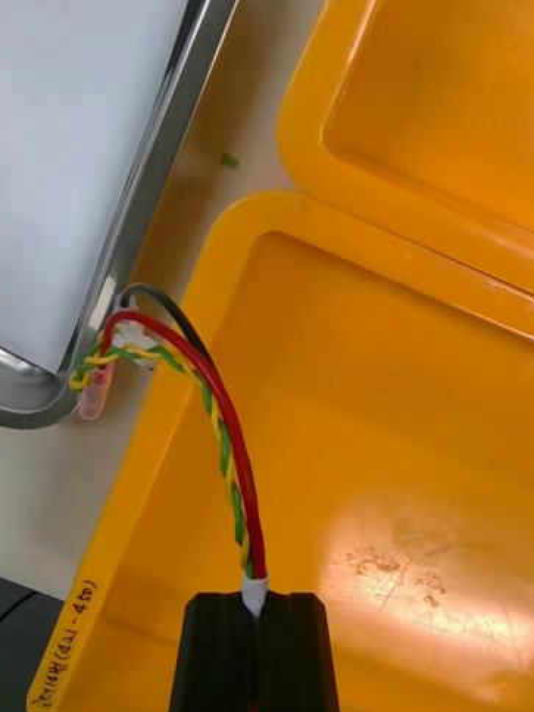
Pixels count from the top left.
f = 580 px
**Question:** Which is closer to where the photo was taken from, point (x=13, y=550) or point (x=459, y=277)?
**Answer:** point (x=459, y=277)

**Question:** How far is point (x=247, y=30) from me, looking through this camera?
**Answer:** 24.1 cm

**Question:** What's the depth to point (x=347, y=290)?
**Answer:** 27.8 cm

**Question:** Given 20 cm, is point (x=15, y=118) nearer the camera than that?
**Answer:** no

